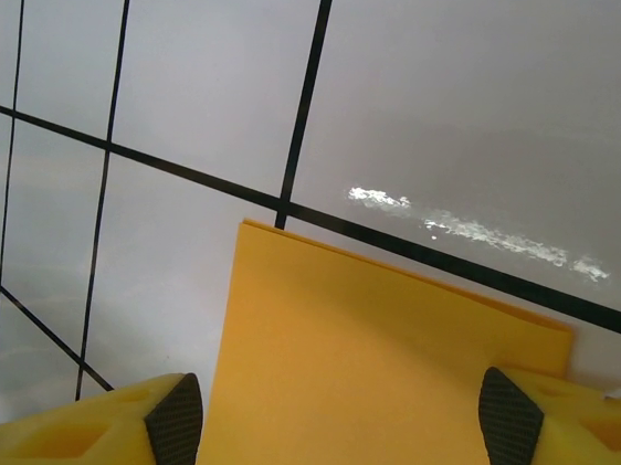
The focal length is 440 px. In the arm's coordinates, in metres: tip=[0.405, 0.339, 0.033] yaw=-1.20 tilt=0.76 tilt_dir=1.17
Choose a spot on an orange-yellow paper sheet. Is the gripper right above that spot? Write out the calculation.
Orange-yellow paper sheet: pixel (356, 358)
Going straight down, the gripper lands at: (384, 372)
Gap right in the image: about -0.009 m
Gap up in the image: about 0.002 m
Image right, in the arm's axes = (cos(yaw), sin(yaw)) = (cos(-1.20), sin(-1.20)) = (0.362, -0.932)
Image up, in the arm's axes = (-sin(yaw), cos(yaw)) = (0.932, 0.362)
Move = gap right * image right + gap up * image up = -0.009 * (0.362, -0.932) + 0.002 * (0.932, 0.362) = (-0.001, 0.009) m
Target = tip + move = (0.405, 0.339) + (-0.001, 0.009) = (0.404, 0.348) m
Distance to move = sqrt((-0.001)^2 + 0.009^2) = 0.009 m
Lined up (within 0.02 m)? 0.009 < 0.02, so yes
